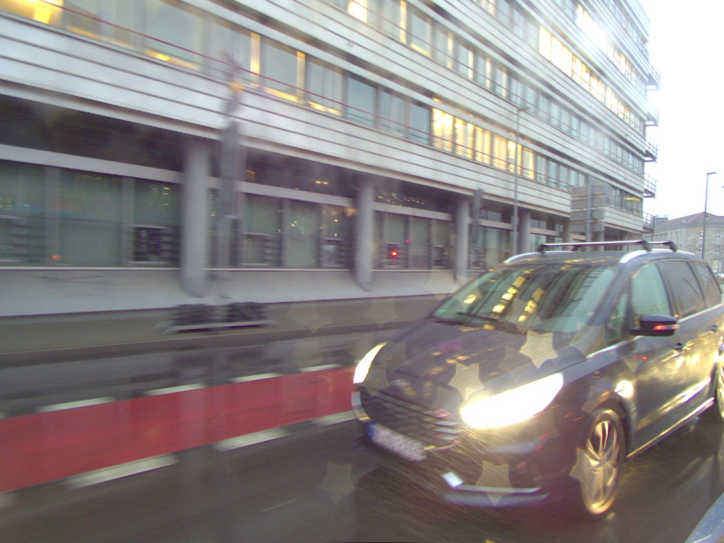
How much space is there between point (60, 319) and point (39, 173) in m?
3.29

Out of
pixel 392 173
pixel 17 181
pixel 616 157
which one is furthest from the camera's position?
pixel 616 157

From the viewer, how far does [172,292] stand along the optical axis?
1145cm

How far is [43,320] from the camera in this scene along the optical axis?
31.5 ft

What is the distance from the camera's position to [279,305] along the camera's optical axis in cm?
1329

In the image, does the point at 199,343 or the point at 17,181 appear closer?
the point at 199,343

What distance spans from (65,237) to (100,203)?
110 cm

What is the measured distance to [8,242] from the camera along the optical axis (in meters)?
9.98

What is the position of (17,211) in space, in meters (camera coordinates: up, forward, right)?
(1.26, 10.08, -7.46)

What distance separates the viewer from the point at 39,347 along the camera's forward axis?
7389 millimetres

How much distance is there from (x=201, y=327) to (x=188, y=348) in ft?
3.55

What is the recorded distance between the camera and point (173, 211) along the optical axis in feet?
40.6

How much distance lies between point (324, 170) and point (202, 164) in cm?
459

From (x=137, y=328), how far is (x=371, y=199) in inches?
350

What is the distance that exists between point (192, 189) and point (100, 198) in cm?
213

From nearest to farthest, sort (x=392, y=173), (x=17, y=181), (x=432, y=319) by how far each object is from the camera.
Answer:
1. (x=432, y=319)
2. (x=17, y=181)
3. (x=392, y=173)

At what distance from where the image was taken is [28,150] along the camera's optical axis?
9928 millimetres

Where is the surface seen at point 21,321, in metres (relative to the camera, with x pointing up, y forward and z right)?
(-0.97, 9.36, -6.83)

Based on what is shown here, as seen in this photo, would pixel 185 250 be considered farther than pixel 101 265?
Yes

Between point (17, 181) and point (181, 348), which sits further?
point (17, 181)

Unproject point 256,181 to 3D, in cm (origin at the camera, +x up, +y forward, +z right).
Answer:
(263, 1367, -317)

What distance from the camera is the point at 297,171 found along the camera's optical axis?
1468cm

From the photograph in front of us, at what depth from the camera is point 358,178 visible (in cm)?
1585
